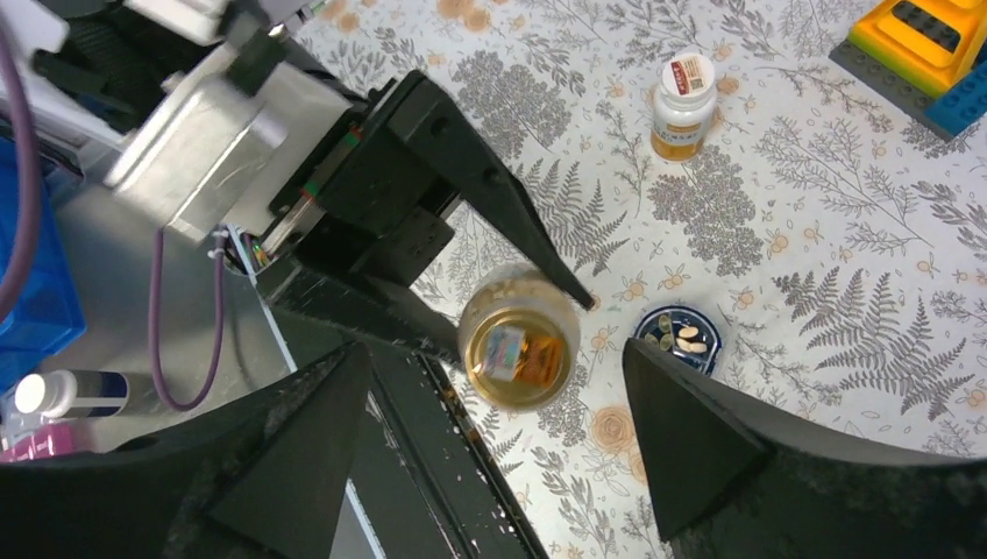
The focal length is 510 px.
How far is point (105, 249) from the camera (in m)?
0.639
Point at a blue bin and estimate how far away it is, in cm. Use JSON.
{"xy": [42, 326], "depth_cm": 57.5}
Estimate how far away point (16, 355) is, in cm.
58.3
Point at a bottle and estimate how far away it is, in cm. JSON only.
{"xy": [687, 84], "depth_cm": 38.4}
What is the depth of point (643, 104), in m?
0.506
